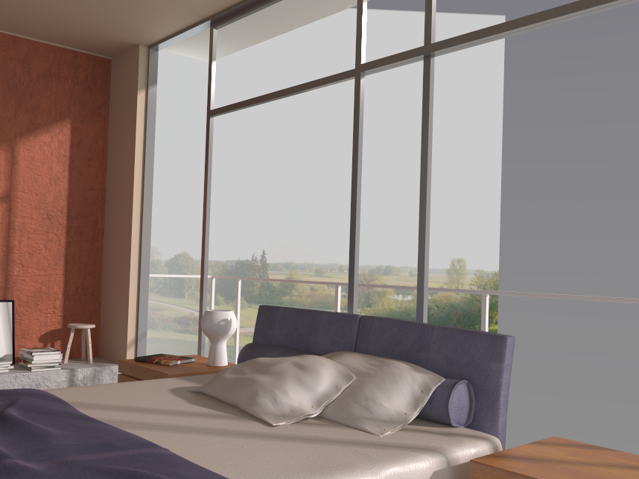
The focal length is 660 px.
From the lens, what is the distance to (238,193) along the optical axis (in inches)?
900

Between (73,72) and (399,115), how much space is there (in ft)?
59.3

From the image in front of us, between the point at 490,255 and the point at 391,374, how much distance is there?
2122 cm

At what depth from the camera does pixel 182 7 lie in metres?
5.09

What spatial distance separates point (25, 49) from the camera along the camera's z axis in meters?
5.85

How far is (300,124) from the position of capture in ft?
75.7

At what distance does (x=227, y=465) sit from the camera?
2.01 m

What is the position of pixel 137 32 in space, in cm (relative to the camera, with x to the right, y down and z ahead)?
(-156, -178, 567)

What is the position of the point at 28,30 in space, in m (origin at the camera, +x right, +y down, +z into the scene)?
(-2.51, -1.81, 5.69)

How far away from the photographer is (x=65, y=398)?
2.92 meters

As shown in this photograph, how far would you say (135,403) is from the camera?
287 cm

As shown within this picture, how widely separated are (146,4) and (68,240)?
7.57 feet

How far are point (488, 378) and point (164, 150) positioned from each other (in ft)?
69.9

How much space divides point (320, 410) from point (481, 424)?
66cm

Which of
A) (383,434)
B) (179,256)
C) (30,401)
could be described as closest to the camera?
(383,434)

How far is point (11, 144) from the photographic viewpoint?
5.76m

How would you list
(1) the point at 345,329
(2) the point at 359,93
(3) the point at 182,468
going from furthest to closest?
(2) the point at 359,93 → (1) the point at 345,329 → (3) the point at 182,468

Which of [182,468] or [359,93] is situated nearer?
[182,468]

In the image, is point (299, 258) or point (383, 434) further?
point (299, 258)

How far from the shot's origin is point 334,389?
9.05 ft

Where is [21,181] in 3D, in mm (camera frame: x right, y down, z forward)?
(-2637, -513, 5807)

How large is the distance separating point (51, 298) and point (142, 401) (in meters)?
3.49

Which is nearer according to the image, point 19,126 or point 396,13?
point 19,126
